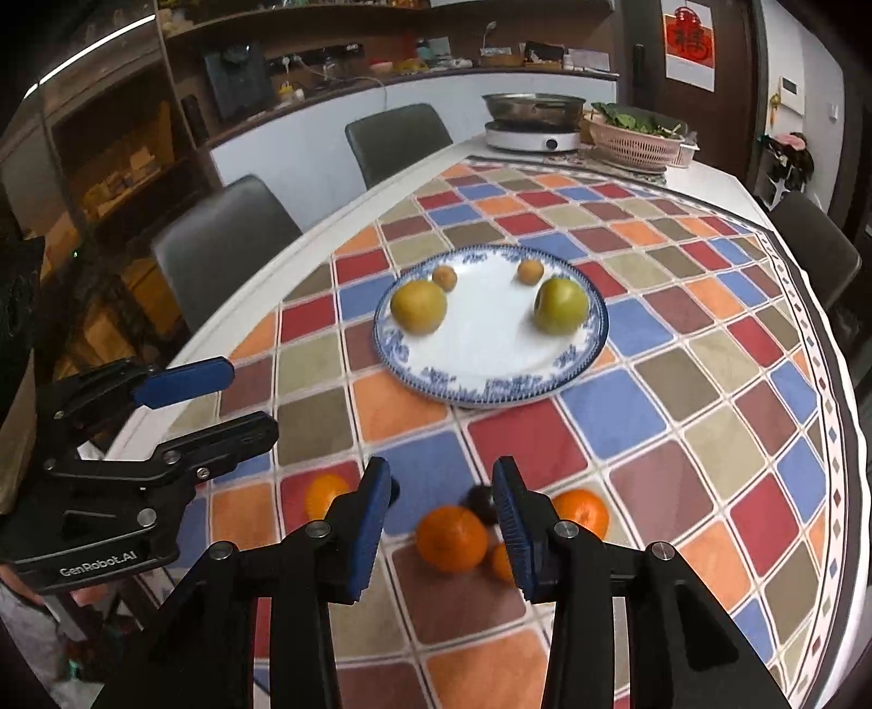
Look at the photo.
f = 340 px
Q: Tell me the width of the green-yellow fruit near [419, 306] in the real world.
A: Roughly 4.8 cm.
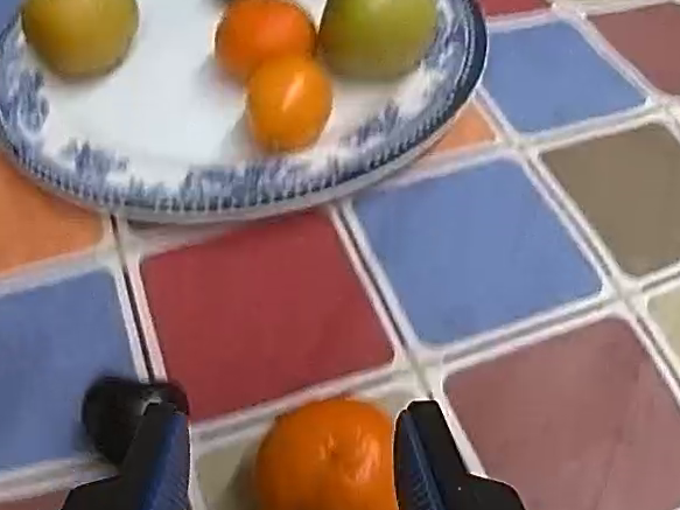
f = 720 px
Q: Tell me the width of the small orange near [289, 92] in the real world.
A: Roughly 3.0 cm.
